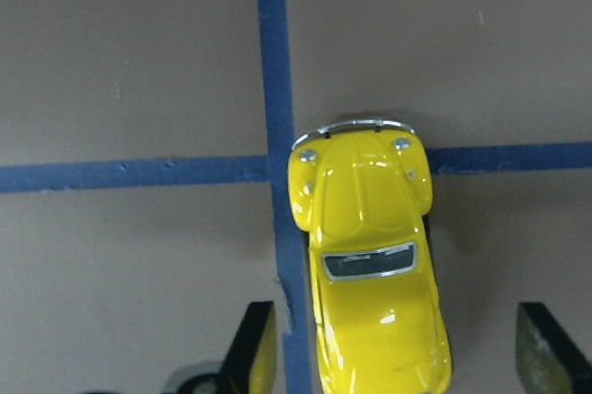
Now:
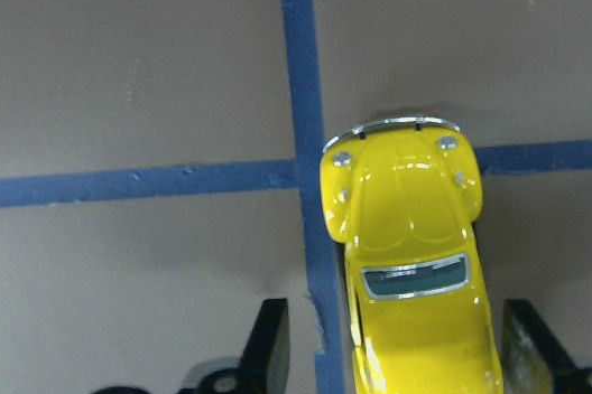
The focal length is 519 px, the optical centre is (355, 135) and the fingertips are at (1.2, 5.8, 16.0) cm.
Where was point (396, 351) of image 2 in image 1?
[352, 328]
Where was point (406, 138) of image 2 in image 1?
[365, 138]
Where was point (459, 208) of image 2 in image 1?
[410, 202]
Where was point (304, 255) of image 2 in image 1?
[274, 243]
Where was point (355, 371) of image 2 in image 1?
[318, 348]
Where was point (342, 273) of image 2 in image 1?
[307, 259]
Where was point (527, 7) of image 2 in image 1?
[477, 24]
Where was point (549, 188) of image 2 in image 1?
[497, 187]
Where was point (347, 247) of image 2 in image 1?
[311, 235]
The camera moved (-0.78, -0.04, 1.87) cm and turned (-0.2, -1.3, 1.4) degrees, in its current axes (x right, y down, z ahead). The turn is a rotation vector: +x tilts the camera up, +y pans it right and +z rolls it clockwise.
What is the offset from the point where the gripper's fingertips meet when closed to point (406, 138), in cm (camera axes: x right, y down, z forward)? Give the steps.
In image 1: (365, 138)
Lens distortion: small
Corrected for the turn = (365, 138) rotated by (0.2, 1.3, -1.4) degrees = (377, 136)
Shift in x = 377 - 406 = -29 px
Pixels from centre = 377 - 355 = 22 px
Depth = (focal length * move right - pixels from centre * move ahead) / shift = (519 * (-0.78) - 22 * 1.87) / (-29) = (-404.82 - 41.14) / (-29) = -445.96 / (-29) = 15.4 cm
Right of the camera = (x - centre x) * depth / focal length = (406 - 355) * 15.4 / 519 = 1.5 cm
Down from the camera = (y - centre y) * depth / focal length = (138 - 135) * 15.4 / 519 = 0.1 cm
Offset = (right, down, depth) - fingertips = (1.5, 0.1, 15.4) - (1.2, 5.8, 16.0) = (0.3, -5.7, -0.6) cm
Between the fingers? no
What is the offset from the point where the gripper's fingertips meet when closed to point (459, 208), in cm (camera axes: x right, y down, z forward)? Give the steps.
In image 1: (410, 202)
Lens distortion: small
Corrected for the turn = (410, 202) rotated by (0.2, 1.3, -1.4) degrees = (424, 199)
Shift in x = 424 - 459 = -35 px
Pixels from centre = 424 - 355 = 69 px
Depth = (focal length * move right - pixels from centre * move ahead) / shift = (519 * (-0.78) - 69 * 1.87) / (-35) = (-404.82 - 129.03) / (-35) = -533.85 / (-35) = 15.3 cm
Right of the camera = (x - centre x) * depth / focal length = (459 - 355) * 15.3 / 519 = 3.1 cm
Down from the camera = (y - centre y) * depth / focal length = (208 - 135) * 15.3 / 519 = 2.2 cm
Offset = (right, down, depth) - fingertips = (3.1, 2.2, 15.3) - (1.2, 5.8, 16.0) = (1.9, -3.6, -0.7) cm
Between the fingers? no
